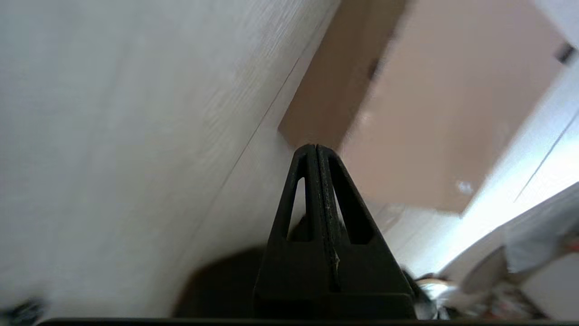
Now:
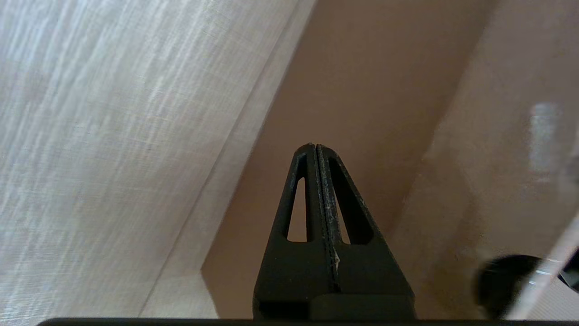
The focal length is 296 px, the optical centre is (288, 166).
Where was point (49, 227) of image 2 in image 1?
[263, 82]
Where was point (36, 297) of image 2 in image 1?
[249, 110]
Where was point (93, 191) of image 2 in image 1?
[278, 72]
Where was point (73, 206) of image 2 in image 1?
[271, 76]
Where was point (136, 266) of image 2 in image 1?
[278, 114]
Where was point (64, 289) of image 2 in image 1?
[256, 111]
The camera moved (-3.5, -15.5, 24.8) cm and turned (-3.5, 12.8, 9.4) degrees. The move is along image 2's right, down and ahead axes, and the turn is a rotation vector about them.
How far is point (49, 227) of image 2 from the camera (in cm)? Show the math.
Match in image 1: (263, 82)
Lens distortion: small
With the camera's turn undone = (263, 82) rotated by (3.5, -12.8, -9.4) degrees = (177, 69)
Parallax in y = 69 − 227 = -158 px
Pixels from centre = 69 − 166 = -97 px
Depth = (focal length × move down − pixels from centre × move ahead) / parallax = (296 × (-15.5) − (-97) × 24.8) / (-158) = (-4588 − (-2405.6)) / (-158) = -2182.4 / (-158) = 13.8 cm
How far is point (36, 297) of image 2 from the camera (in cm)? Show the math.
Match in image 1: (249, 110)
Lens distortion: small
With the camera's turn undone = (249, 110) rotated by (3.5, -12.8, -9.4) degrees = (167, 100)
Parallax in y = 100 − 297 = -197 px
Pixels from centre = 100 − 166 = -66 px
Depth = (focal length × move down − pixels from centre × move ahead) / parallax = (296 × (-15.5) − (-66) × 24.8) / (-197) = (-4588 − (-1636.8)) / (-197) = -2951.2 / (-197) = 15.0 cm
